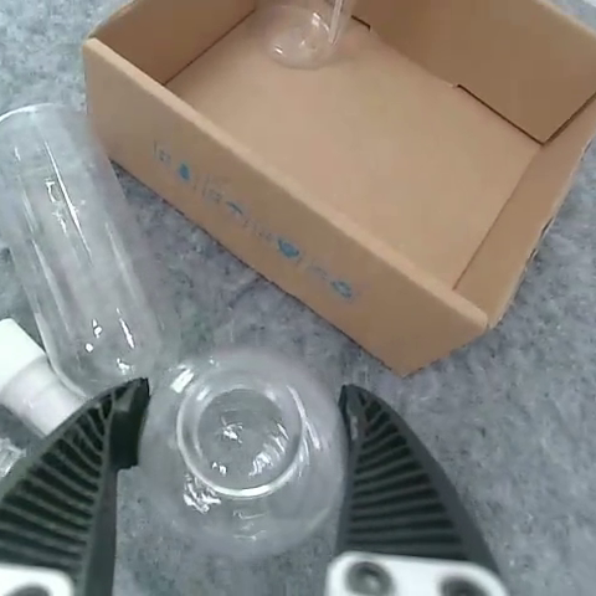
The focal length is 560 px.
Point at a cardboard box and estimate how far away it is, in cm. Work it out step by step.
Location: (312, 266)
Edge pixels: (148, 187), (568, 187)
Size in the image = 568 - 148 = 420 px
Real size ≈ 15.4 cm
Depth = focal length · real size / size in the image = 560 · 15.4 / 420 = 20.5 cm
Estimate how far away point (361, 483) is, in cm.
9.7
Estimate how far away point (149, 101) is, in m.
0.18
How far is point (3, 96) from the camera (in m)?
0.24
